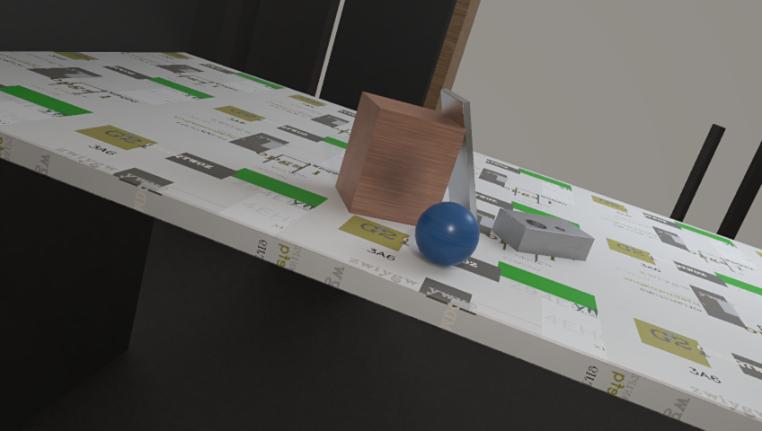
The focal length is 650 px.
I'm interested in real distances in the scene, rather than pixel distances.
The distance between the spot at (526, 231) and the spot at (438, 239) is 19.4 cm.
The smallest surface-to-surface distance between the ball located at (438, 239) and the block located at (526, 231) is 12.8 cm.
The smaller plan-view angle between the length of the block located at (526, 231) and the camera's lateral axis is 22 degrees.
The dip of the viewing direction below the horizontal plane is 17 degrees.
